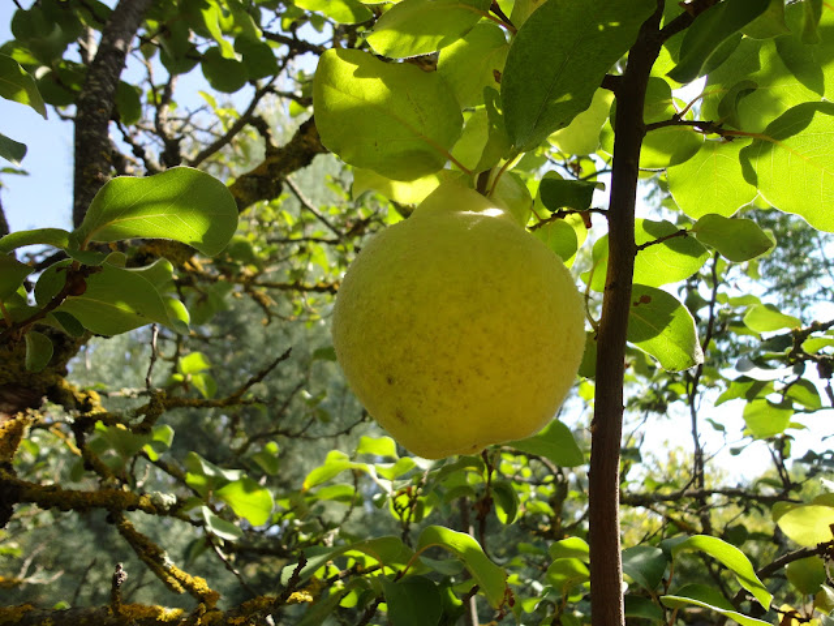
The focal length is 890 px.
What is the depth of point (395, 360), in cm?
30.5
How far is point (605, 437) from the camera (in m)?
0.322
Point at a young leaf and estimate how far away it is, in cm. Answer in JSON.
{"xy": [163, 210], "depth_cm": 36.4}
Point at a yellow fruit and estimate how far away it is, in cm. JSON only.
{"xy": [458, 327], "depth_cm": 29.8}
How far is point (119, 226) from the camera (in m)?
0.367
